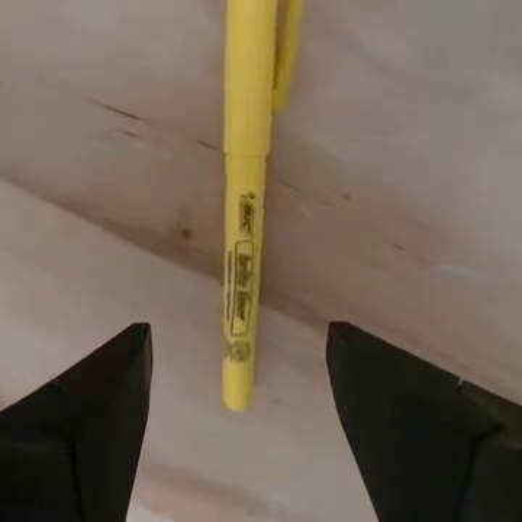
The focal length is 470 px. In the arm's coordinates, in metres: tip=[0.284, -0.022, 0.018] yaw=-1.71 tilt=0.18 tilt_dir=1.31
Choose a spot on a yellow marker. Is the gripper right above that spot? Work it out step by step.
Yellow marker: at (239, 218)
Where the gripper would land: (252, 307)
Offset right in the image ~ -0.004 m
Offset up in the image ~ 0.026 m
Image right, in the arm's axes = (cos(yaw), sin(yaw)) = (cos(-1.71), sin(-1.71)) = (-0.139, -0.990)
Image up, in the arm's axes = (-sin(yaw), cos(yaw)) = (0.990, -0.139)
Move = offset right * image right + offset up * image up = -0.004 * (-0.139, -0.990) + 0.026 * (0.990, -0.139) = (0.026, 0.000) m
Goal = tip + move = (0.284, -0.022) + (0.026, 0.000) = (0.310, -0.022) m
Distance to move = sqrt(0.026**2 + 0.000**2) = 0.026 m
Lined up (within 0.02 m)? 0.026 >= 0.02, so no
